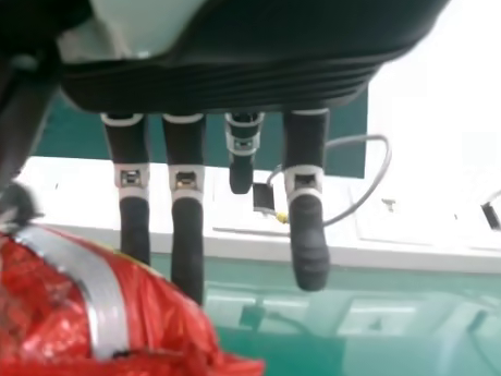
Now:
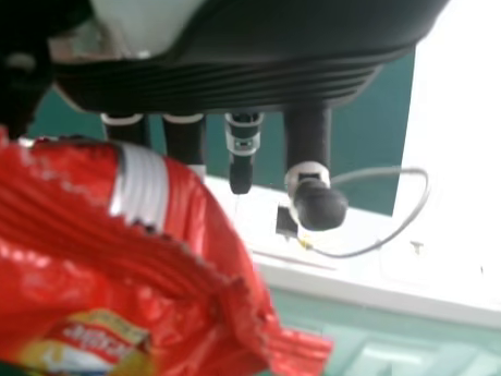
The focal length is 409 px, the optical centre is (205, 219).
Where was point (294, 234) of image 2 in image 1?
[271, 211]
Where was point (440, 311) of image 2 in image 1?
[419, 263]
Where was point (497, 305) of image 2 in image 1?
[473, 251]
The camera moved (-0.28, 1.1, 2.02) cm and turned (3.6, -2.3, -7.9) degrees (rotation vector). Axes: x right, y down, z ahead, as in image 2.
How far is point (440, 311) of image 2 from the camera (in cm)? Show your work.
Same point in image 1: (419, 263)
Lens distortion: too large to triangulate
Depth ≈ 36.8 cm
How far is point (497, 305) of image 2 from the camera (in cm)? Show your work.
Same point in image 1: (473, 251)
Lens distortion: too large to triangulate
Depth ≈ 37.2 cm
